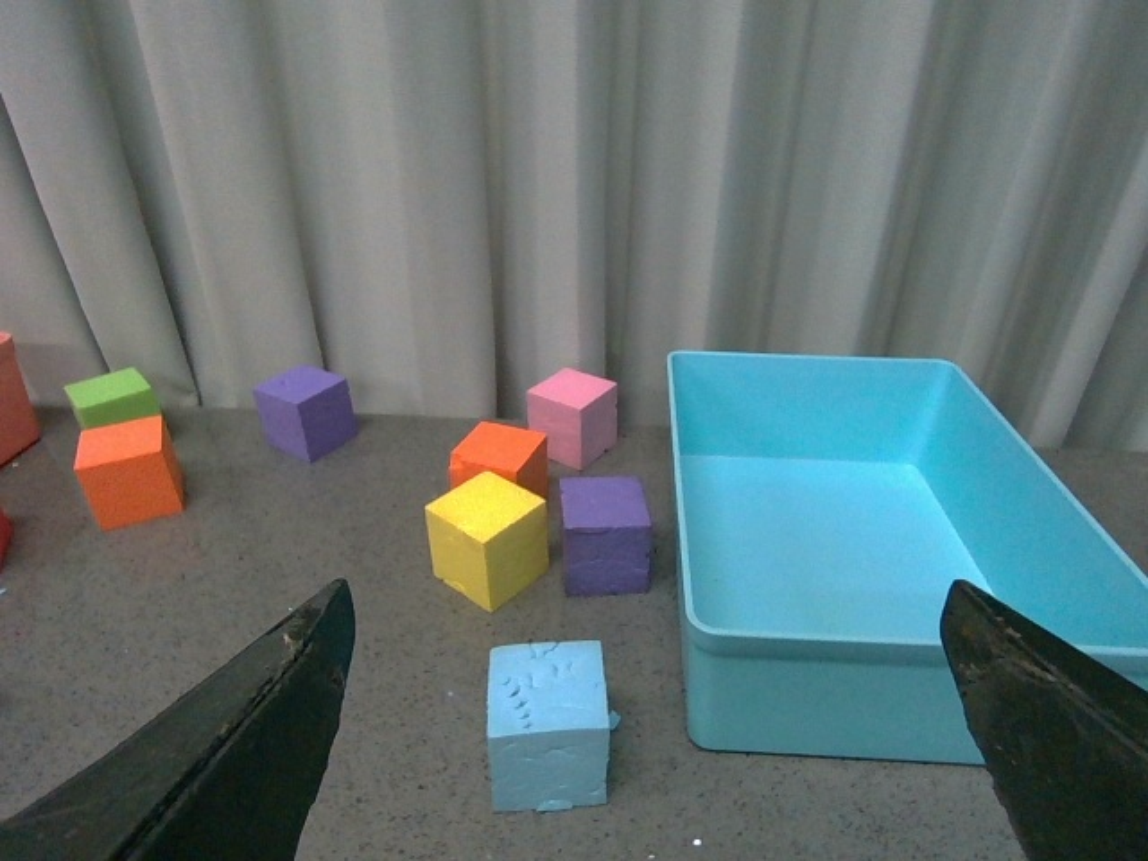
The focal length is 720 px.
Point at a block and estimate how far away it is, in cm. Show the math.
Location: (488, 524)
Edges: (456, 488), (522, 588)
Size in the image = sqrt((522 - 456)**2 + (588 - 488)**2) = 120 px
Actual size ~ 8.3 cm
Distance from the camera = focal length * actual size / size in the image = 720 * 8.3 / 120 = 49.8 cm
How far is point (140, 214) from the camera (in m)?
0.651
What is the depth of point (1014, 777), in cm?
8.4
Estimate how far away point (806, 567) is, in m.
0.521
